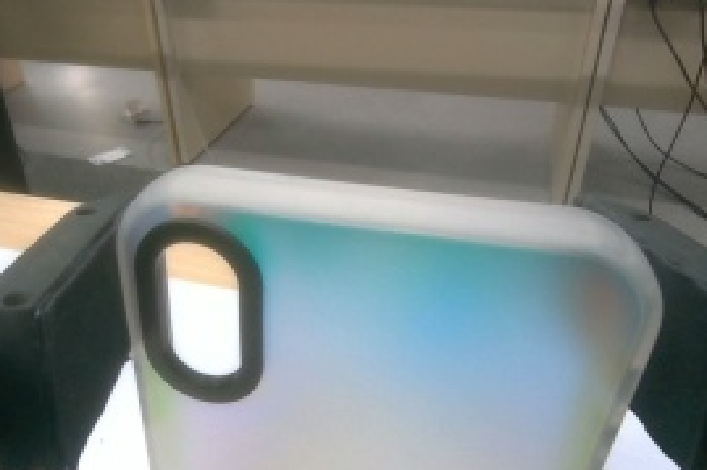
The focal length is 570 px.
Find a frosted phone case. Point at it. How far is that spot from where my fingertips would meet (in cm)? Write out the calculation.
Where the fingertips would meet: at (344, 220), depth ≈ 11.2 cm
Frosted phone case: at (453, 313), depth ≈ 7.4 cm
Forward = object depth − fingertip depth = 7.4 − 11.2 = -3.8 cm
Right of the fingertips ≈ 1.1 cm
Down from the fingertips ≈ 1.0 cm
Total distance = √(forward² + right² + down²) = √((-3.8)² + 1.1² + 1.0²) = 4.1 cm
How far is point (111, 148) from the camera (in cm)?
202.1
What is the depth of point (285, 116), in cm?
219.9
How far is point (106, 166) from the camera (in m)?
1.91
